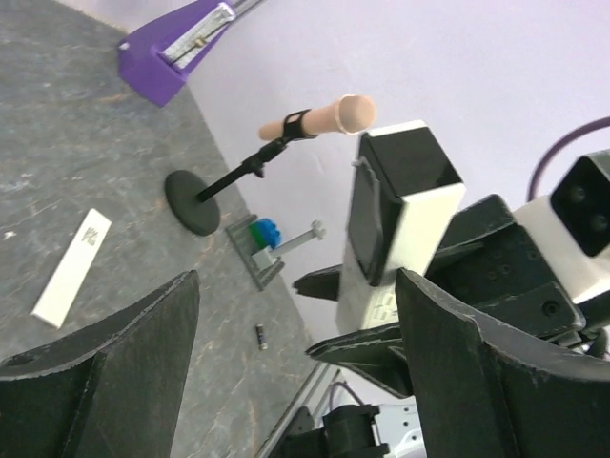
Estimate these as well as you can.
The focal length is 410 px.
Ranking pixel 87,188 and the cover strip located at 71,267 by distance from the camera, which comes out farther?
pixel 87,188

Which of pixel 90,66 and pixel 210,179 is at the greater distance from the camera?
pixel 210,179

the depth at pixel 503,84 (inches)?
28.5 in

